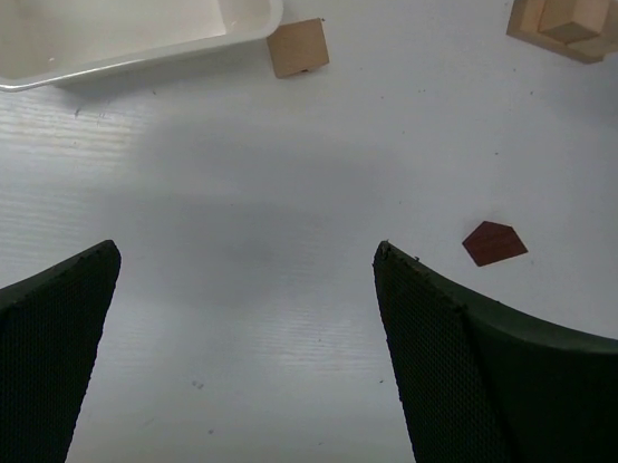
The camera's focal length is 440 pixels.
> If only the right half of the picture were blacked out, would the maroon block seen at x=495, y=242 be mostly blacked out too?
Yes
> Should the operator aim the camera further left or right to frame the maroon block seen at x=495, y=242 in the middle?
Right
